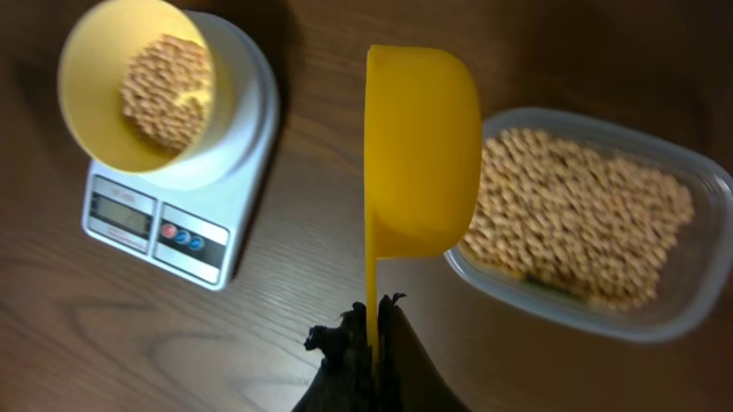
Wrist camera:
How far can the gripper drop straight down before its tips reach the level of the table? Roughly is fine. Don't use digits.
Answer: twenty-two centimetres
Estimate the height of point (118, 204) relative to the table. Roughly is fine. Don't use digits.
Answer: two centimetres
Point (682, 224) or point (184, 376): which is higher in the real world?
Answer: point (682, 224)
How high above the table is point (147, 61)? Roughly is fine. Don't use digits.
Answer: five centimetres
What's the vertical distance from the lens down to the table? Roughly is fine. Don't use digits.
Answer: thirty-one centimetres
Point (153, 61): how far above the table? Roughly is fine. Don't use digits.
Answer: five centimetres
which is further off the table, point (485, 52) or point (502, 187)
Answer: point (502, 187)
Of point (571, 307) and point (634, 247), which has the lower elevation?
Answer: point (634, 247)
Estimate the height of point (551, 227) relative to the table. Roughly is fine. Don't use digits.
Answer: five centimetres
